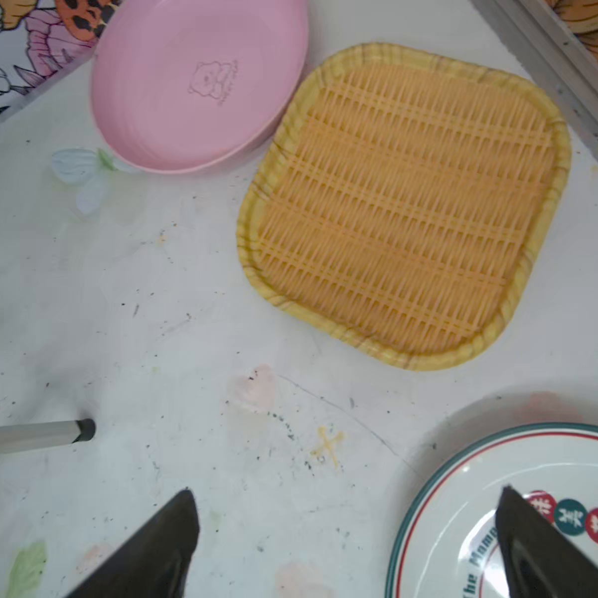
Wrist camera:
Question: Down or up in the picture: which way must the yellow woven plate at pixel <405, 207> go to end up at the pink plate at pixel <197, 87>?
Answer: up

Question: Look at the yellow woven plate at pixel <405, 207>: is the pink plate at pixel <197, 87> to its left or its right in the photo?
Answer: left

